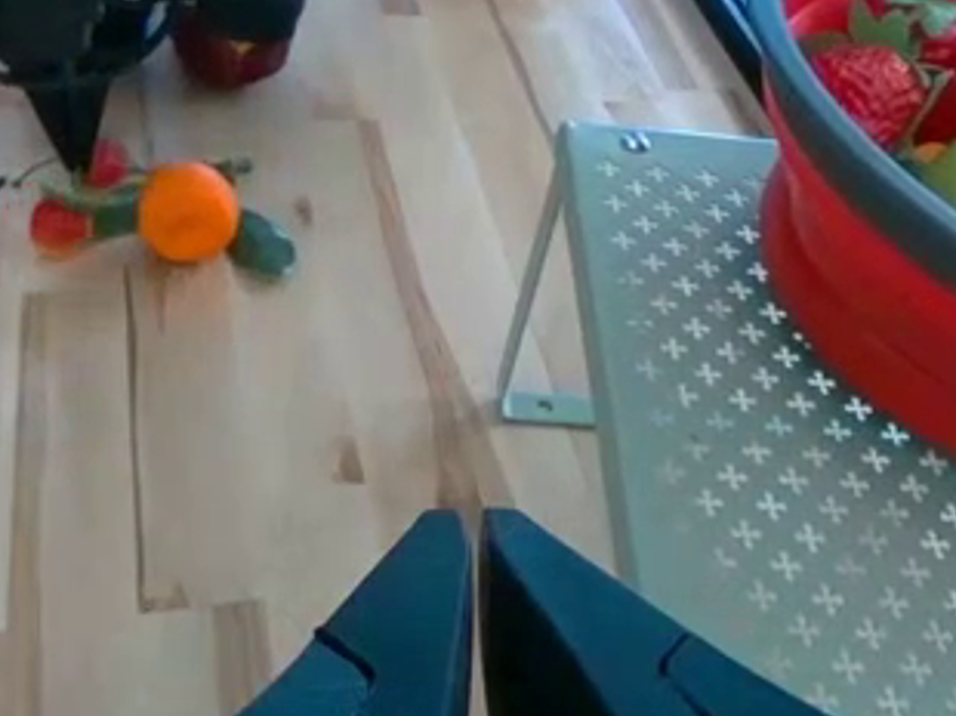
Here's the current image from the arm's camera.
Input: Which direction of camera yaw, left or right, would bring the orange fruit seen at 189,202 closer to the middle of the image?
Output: left
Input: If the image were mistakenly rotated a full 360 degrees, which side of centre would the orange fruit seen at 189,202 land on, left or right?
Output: left
